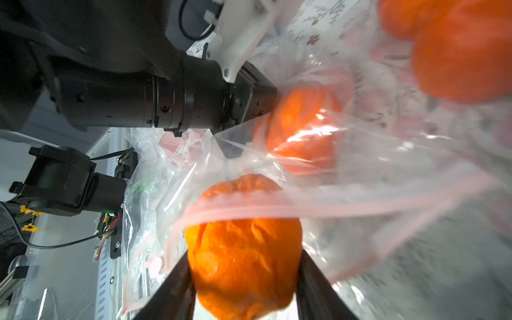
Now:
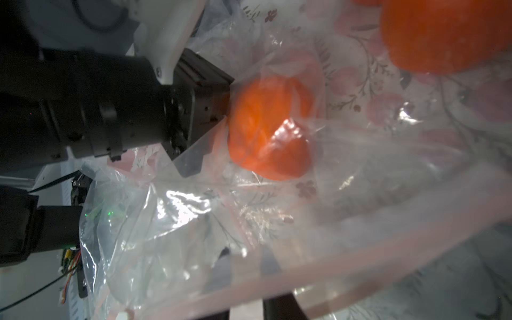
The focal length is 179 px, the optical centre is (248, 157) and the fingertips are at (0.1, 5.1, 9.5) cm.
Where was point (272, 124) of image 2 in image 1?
[307, 120]
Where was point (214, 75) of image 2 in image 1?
[264, 80]
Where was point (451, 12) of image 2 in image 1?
[470, 50]
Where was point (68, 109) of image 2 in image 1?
[166, 89]
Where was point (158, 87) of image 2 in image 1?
[222, 83]
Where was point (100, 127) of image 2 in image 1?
[180, 106]
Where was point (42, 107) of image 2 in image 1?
[153, 84]
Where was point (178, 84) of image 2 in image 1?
[239, 82]
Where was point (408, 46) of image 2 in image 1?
[433, 75]
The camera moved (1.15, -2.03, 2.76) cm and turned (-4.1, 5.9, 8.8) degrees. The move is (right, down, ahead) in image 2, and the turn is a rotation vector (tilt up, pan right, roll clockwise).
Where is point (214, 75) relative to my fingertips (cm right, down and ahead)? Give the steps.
In image 1: (264, 80)
Lens distortion: small, but non-square pixels can throw off triangulation
Depth ≈ 11.5 cm
Right of the camera ≈ -2.2 cm
Down from the camera ≈ -4.9 cm
Offset = (right, down, depth) - fingertips = (-2.2, -4.9, 11.5) - (0.1, 5.1, 9.5) = (-2.3, -10.0, 2.0) cm
Between the fingers? no
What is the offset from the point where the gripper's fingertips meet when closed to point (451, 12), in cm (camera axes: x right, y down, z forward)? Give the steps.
In image 1: (470, 50)
Lens distortion: small
Corrected for the turn = (470, 50) rotated by (4.1, -5.9, -8.8) degrees = (420, 15)
Shift in x = 420 - 451 = -31 px
Pixels from centre = 420 - 248 = 172 px
Depth = (focal length * move right - pixels from centre * move ahead) / shift = (179 * 1.15 - 172 * 2.76) / (-31) = (205.85 - 474.72) / (-31) = -268.87 / (-31) = 8.7 cm
Right of the camera ≈ 9.9 cm
Down from the camera ≈ -6.5 cm
Offset = (right, down, depth) - fingertips = (9.9, -6.5, 8.7) - (0.1, 5.1, 9.5) = (9.8, -11.6, -0.8) cm
Between the fingers? no
